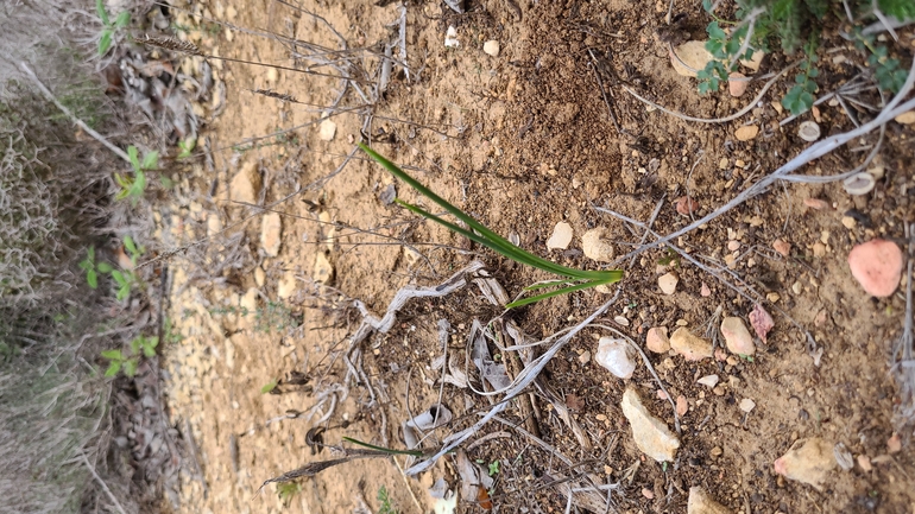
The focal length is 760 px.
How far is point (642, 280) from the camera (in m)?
0.422
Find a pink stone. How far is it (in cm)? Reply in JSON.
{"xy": [877, 266], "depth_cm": 35.0}
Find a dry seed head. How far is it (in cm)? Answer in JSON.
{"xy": [172, 45], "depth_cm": 50.9}
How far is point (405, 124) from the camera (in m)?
0.518
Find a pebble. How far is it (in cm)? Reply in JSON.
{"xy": [649, 429], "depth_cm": 41.5}
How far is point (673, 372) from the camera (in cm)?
41.4
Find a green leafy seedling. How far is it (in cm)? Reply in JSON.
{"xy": [502, 243], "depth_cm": 36.8}
